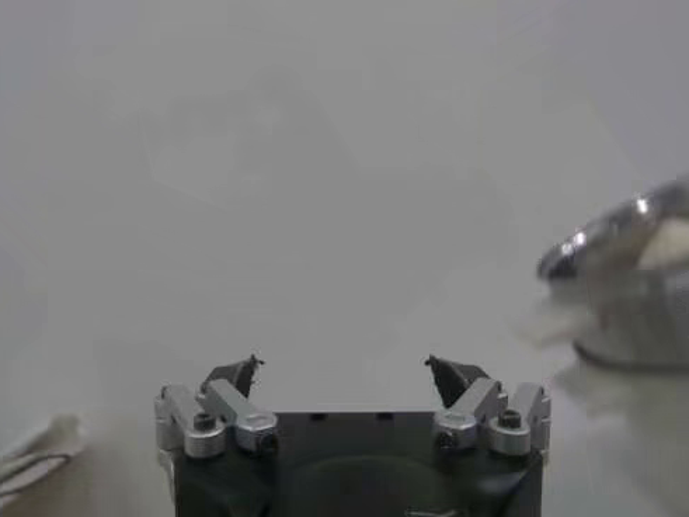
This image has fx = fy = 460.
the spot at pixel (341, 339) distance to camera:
26.1 inches.
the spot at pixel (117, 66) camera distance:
24.8 inches.
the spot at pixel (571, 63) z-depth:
26.5 inches.
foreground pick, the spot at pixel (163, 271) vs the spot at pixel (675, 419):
The spot at pixel (675, 419).
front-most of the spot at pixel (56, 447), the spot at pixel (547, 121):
The spot at pixel (56, 447).
